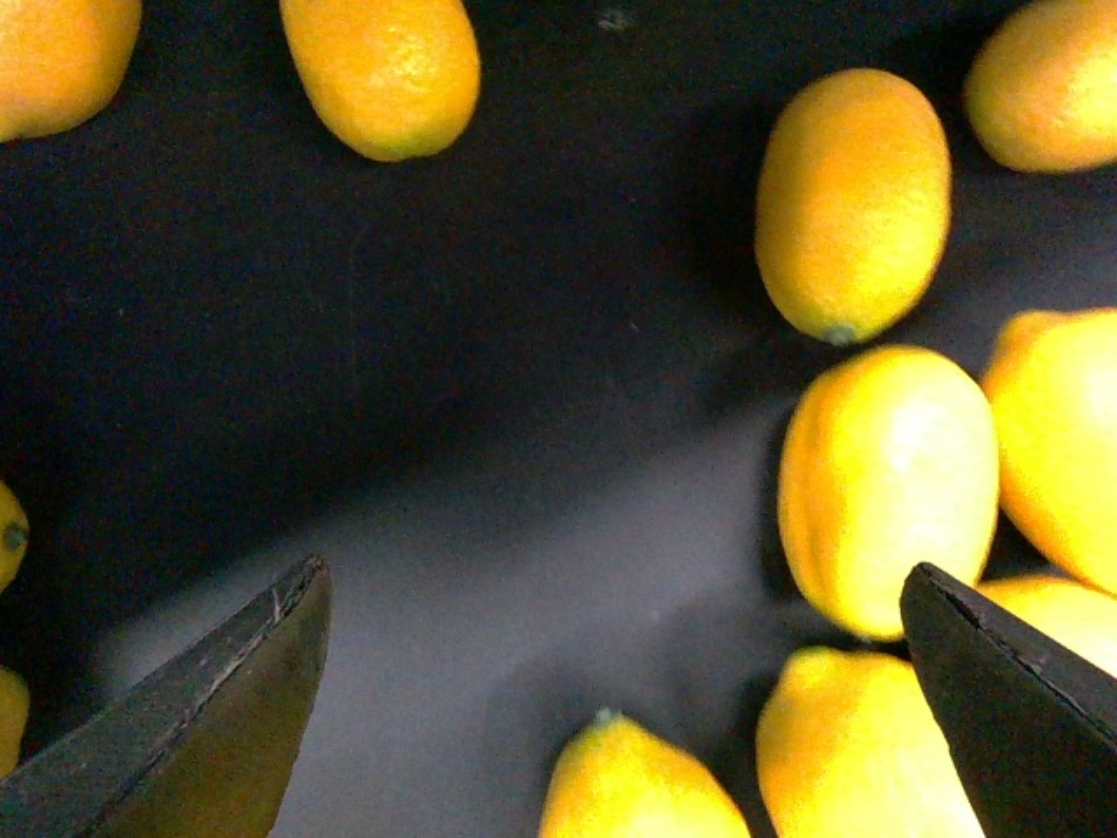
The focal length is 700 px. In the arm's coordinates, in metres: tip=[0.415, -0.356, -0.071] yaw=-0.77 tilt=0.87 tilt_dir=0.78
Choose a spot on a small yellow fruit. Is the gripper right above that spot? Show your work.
Small yellow fruit: pixel (856, 173)
Spot straight below the gripper: (570, 631)
Error right in the image ≈ 0.074 m
Error up in the image ≈ 0.118 m
Image right, in the arm's axes = (cos(yaw), sin(yaw)) = (cos(-0.77), sin(-0.77)) = (0.718, -0.696)
Image up, in the arm's axes = (-sin(yaw), cos(yaw)) = (0.696, 0.718)
Move = error right · image right + error up · image up = 0.074 · (0.718, -0.696) + 0.118 · (0.696, 0.718) = (0.135, 0.033) m
Goal = tip + move = (0.415, -0.356) + (0.135, 0.033) = (0.550, -0.323) m
Distance to move = √(0.135² + 0.033²) = 0.139 m
Lined up (within 0.02 m)? 0.139 ≥ 0.02, so no
